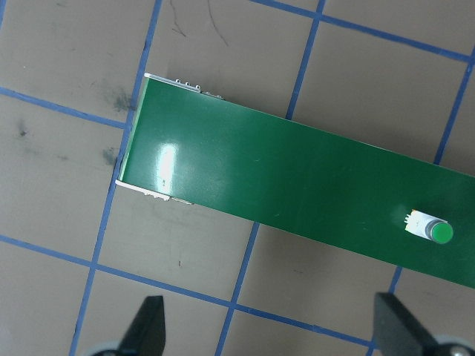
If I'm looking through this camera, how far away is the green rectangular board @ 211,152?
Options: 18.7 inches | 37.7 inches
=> 18.7 inches
